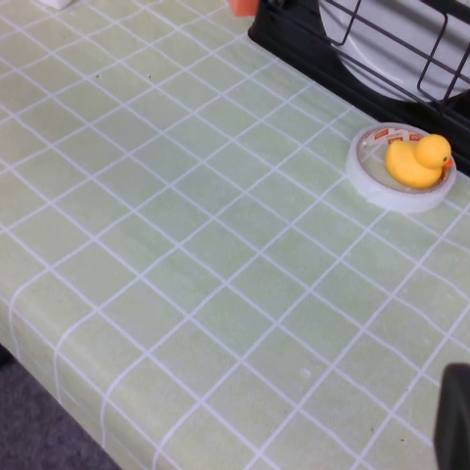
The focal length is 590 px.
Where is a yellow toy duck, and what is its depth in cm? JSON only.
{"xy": [416, 164], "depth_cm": 51.0}
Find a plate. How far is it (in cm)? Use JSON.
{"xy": [409, 20], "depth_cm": 53.2}
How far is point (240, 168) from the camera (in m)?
0.505
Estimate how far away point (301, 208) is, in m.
0.490
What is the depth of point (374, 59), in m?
0.562
